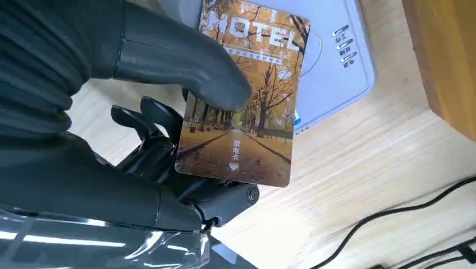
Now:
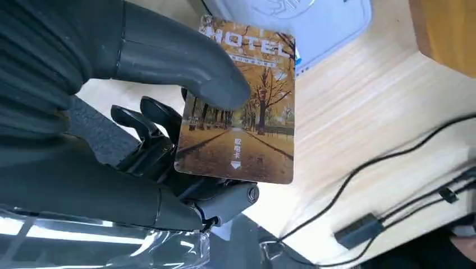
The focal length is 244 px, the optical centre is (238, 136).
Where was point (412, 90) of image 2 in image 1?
[423, 145]
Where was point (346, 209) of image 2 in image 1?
[354, 258]
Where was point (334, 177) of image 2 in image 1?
[339, 226]
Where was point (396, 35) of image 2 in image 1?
[404, 93]
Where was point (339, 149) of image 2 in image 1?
[344, 199]
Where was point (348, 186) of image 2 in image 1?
[354, 237]
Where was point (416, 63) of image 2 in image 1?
[426, 120]
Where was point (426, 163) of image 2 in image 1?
[442, 218]
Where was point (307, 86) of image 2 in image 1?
[310, 138]
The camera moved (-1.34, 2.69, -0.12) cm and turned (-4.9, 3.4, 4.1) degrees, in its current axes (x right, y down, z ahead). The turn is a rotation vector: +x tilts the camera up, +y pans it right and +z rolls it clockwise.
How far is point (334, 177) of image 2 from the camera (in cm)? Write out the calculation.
In image 1: (339, 226)
Lens distortion: small
Corrected for the turn = (339, 226) rotated by (4.9, -3.4, -4.1) degrees = (325, 195)
Parallax in y = 195 − 177 = 18 px
Pixels from centre = 195 − 136 = 59 px
Depth = (focal length × move down − pixels from centre × move ahead) ÷ parallax = (244 × 2.69 − 59 × (-0.12)) ÷ 18 = (656.36 − (-7.08)) ÷ 18 = 663.44 ÷ 18 = 36.9 cm
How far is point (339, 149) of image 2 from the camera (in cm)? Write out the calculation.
In image 1: (344, 199)
Lens distortion: small
Corrected for the turn = (344, 199) rotated by (4.9, -3.4, -4.1) degrees = (329, 169)
Parallax in y = 169 − 149 = 20 px
Pixels from centre = 169 − 136 = 33 px
Depth = (focal length × move down − pixels from centre × move ahead) ÷ parallax = (244 × 2.69 − 33 × (-0.12)) ÷ 20 = (656.36 − (-3.96)) ÷ 20 = 660.32 ÷ 20 = 33.0 cm
